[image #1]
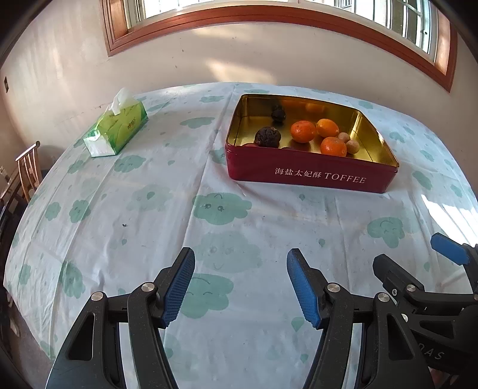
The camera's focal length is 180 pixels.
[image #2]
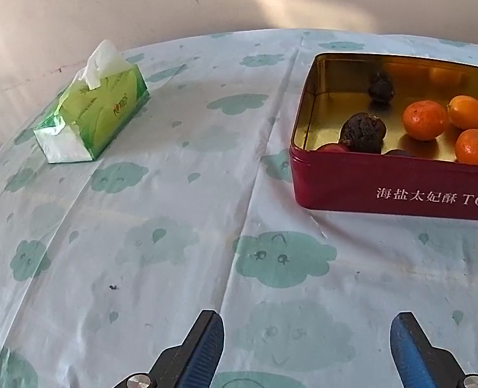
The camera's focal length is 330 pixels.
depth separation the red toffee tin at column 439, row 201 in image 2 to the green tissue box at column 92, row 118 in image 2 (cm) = 14.2
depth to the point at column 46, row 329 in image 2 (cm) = 21.0
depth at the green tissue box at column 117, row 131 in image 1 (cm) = 27.5
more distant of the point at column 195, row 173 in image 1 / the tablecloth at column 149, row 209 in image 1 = point at column 195, row 173 in image 1
